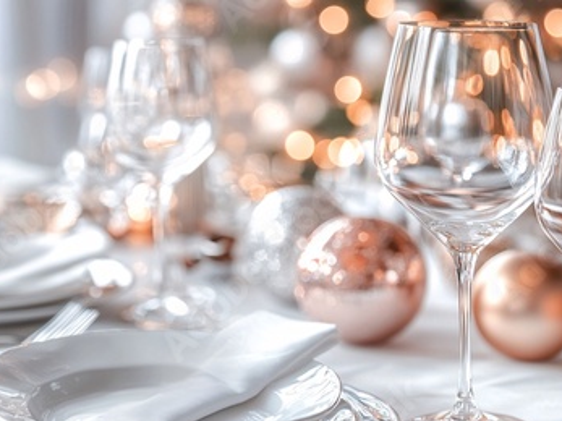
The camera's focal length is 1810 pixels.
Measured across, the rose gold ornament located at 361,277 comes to 81 millimetres.
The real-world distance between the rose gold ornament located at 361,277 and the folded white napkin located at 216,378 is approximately 249 millimetres.
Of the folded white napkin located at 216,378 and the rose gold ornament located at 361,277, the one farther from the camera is the rose gold ornament.
